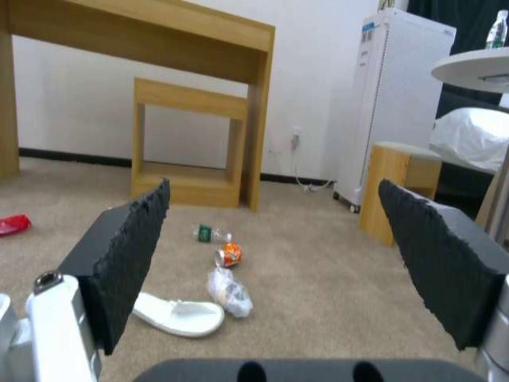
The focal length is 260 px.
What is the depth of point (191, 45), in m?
1.530
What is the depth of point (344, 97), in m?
2.272
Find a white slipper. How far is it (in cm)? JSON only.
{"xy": [186, 319], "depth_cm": 68.0}
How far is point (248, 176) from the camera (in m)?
1.572
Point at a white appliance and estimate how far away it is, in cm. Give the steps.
Pixel: (395, 92)
Edge pixels: (350, 104), (433, 124)
Span in pixels = sqrt((433 - 350)**2 + (124 - 104)**2) = 85 px
Actual span ~ 58.2 cm
Distance from the camera = focal length * actual span / span in pixels = 260 * 58.2 / 85 = 178.0 cm
